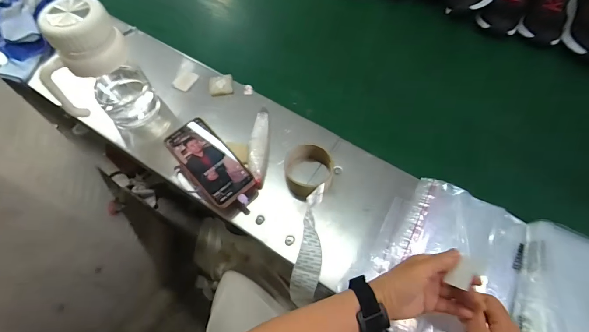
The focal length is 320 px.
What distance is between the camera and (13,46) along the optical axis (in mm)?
680

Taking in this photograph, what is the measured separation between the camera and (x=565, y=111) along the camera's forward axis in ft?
2.263

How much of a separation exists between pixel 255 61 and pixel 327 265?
0.618 m

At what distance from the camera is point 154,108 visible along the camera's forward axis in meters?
0.627

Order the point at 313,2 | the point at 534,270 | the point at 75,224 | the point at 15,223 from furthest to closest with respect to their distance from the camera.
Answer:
the point at 313,2
the point at 75,224
the point at 15,223
the point at 534,270

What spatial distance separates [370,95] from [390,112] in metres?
0.068

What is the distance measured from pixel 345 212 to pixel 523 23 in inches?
25.09

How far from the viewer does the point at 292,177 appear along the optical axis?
0.558 meters

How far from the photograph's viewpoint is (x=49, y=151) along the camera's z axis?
0.580 metres

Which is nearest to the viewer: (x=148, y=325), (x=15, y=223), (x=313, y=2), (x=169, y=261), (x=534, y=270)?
(x=534, y=270)

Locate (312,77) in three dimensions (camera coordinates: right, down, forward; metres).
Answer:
(0.046, -0.231, 0.841)

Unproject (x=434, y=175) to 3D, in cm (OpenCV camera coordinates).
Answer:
(25.9, 1.8, 59.7)

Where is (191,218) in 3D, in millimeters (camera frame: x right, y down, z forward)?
(-397, 201, 1244)

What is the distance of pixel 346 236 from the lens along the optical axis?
0.529m

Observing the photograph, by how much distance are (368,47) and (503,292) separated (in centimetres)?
56.3

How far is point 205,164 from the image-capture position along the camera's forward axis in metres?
0.525

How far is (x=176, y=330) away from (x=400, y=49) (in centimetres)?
104.0

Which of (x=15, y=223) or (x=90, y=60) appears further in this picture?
(x=15, y=223)

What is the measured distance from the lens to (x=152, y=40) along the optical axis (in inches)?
27.81

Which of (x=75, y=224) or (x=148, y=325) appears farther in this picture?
(x=148, y=325)

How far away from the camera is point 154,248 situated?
1.097 metres

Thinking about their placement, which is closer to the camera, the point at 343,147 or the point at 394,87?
the point at 343,147

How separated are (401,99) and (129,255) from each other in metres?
0.789
